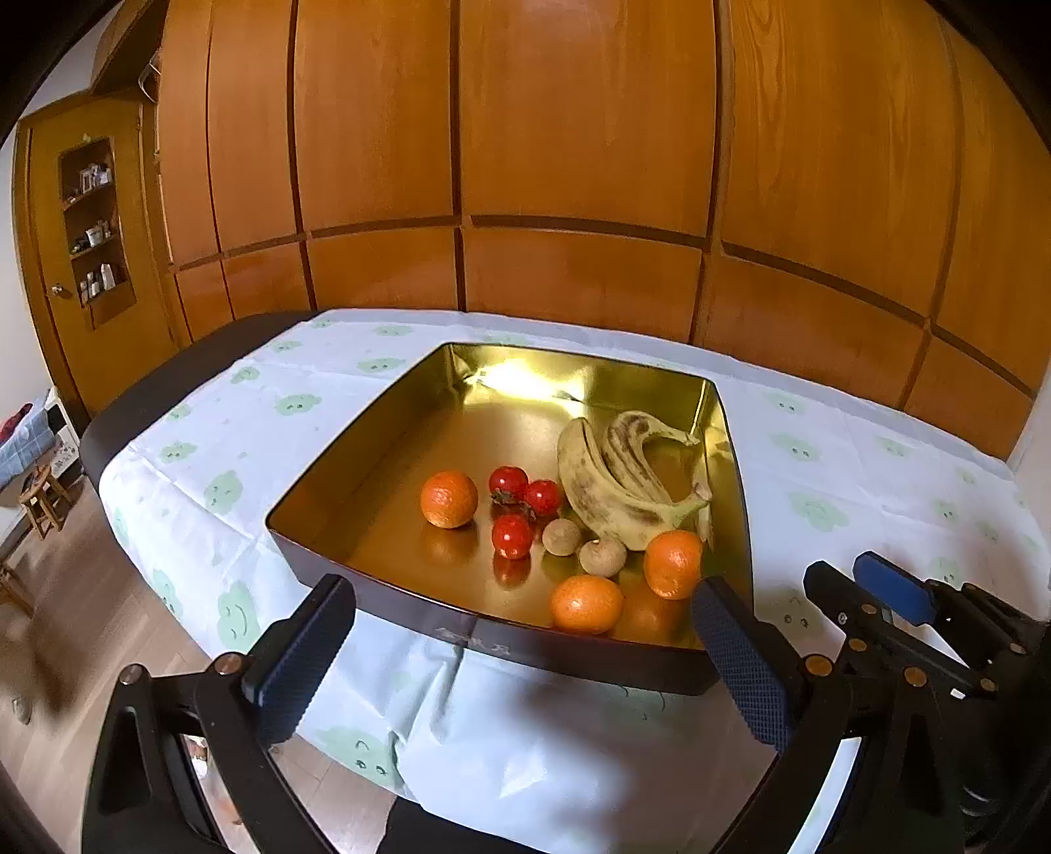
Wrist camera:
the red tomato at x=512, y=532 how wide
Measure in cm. 2.5 centimeters
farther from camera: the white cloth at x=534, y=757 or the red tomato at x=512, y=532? the red tomato
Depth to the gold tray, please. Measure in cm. 40.1 centimeters
